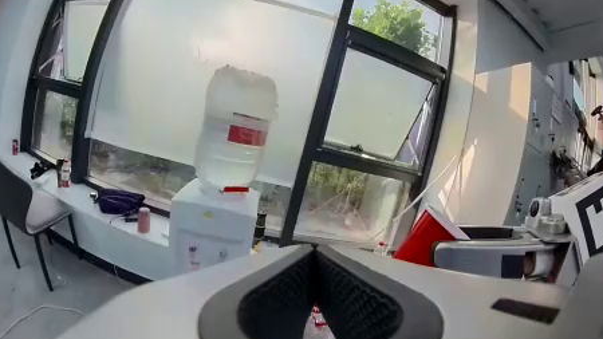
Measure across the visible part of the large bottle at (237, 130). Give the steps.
Actual size ≈ 21.9 cm
Edge pixels: (203, 124), (265, 135)
Size in the image = sqrt((265 - 203)^2 + (135 - 124)^2) = 63 px
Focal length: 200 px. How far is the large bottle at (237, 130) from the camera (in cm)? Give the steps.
Depth = focal length * actual size / size in the image = 200 * 21.9 / 63 = 69.5 cm
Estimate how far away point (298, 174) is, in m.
1.25
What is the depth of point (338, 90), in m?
1.36
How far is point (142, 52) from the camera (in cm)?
108.6
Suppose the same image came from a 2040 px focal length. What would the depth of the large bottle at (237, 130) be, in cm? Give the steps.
Depth = focal length * actual size / size in the image = 2040 * 21.9 / 63 = 709.1 cm
